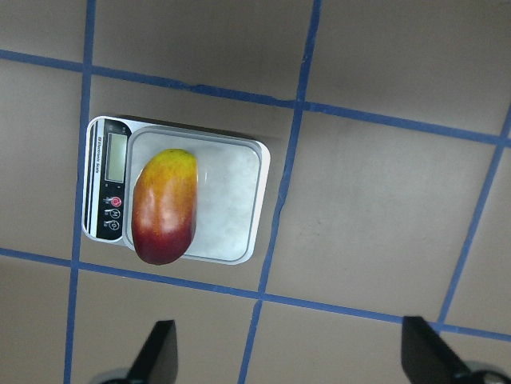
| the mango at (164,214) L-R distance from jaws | 4.2 in left |
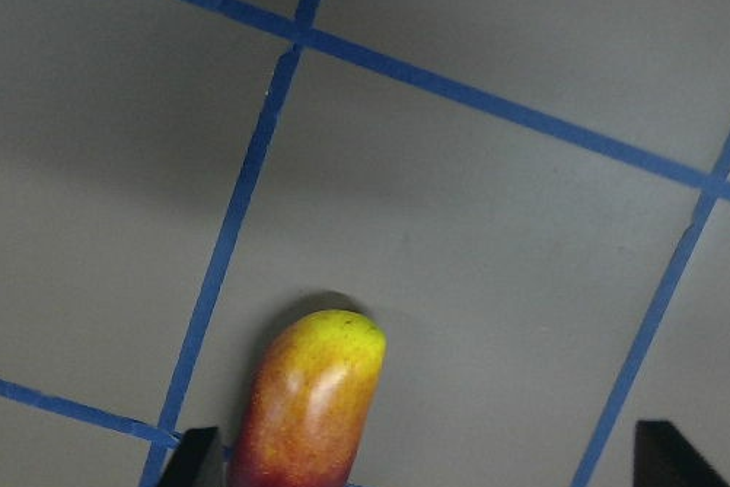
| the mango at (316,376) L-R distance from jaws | 1.5 in left |
